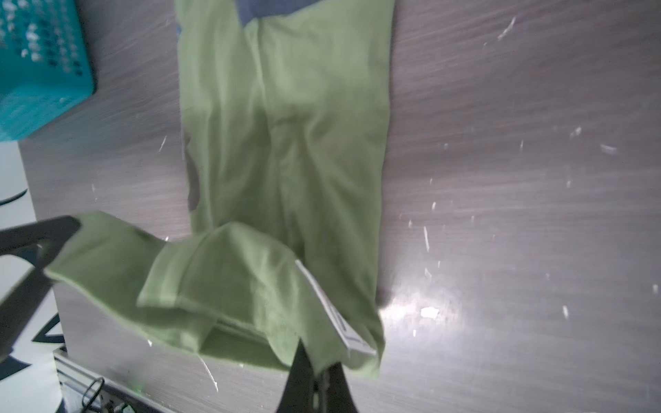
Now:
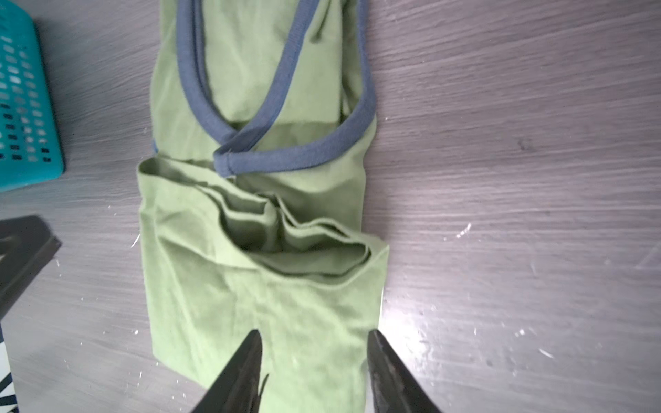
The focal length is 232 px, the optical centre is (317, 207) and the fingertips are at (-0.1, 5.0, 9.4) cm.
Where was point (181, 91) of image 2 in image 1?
out of view
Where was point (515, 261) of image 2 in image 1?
[568, 46]
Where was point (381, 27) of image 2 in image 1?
out of view
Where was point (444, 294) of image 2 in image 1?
[486, 109]
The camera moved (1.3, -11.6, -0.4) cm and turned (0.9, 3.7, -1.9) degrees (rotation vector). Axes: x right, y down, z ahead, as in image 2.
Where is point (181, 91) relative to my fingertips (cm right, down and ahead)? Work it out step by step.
Same point in image 1: out of view, so can't triangulate
Depth ≈ 20.8 cm
Right of the camera ≈ -12.2 cm
Down from the camera ≈ -9.8 cm
From the fingertips = (right, down, depth) − fingertips = (-12.2, -9.8, 20.8) − (-0.1, 5.0, 9.4) = (-12.1, -14.8, 11.4) cm
Between the fingers? no
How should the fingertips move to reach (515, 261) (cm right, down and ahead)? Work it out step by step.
Same point in image 1: (568, 46)
Lens distortion: small
With the camera's turn undone = (568, 46) rotated by (-0.9, -3.7, 1.9) degrees = (540, 69)
Disparity in y = 69 − 261 = -192 px
Pixels from centre = 69 − 207 = -138 px
Depth = (focal length × move down − pixels from centre × move ahead) ÷ disparity = (232 × (-11.6) − (-138) × (-0.4)) ÷ (-192) = (-2691.2 − 55.2) ÷ (-192) = -2746.4 ÷ (-192) = 14.3 cm
Right of the camera ≈ 12.3 cm
Down from the camera ≈ 3.1 cm
From the fingertips = (right, down, depth) − fingertips = (12.3, 3.1, 14.3) − (-0.1, 5.0, 9.4) = (12.4, -1.9, 4.9) cm
Between the fingers? no
